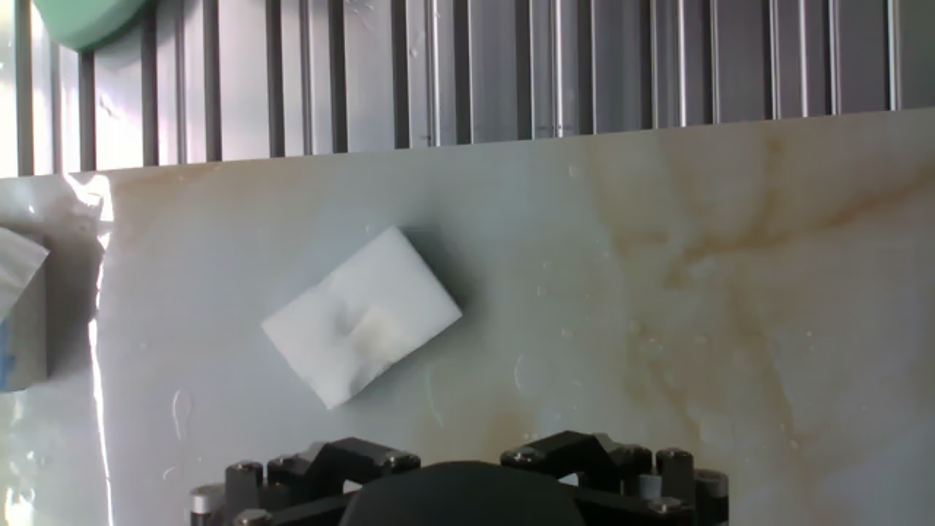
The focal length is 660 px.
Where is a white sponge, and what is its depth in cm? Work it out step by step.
Position in the image: (377, 309)
Edges: (295, 369), (429, 269)
Span in the image = √((429 − 295)² + (369 − 269)²) = 167 px
Physical span ≈ 10.0 cm
Distance from the camera = focal length × physical span ÷ span in the image = 660 × 10.0 ÷ 167 = 39.5 cm
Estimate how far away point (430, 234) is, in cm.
42.4
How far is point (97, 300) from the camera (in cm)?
42.0
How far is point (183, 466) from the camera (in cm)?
42.2
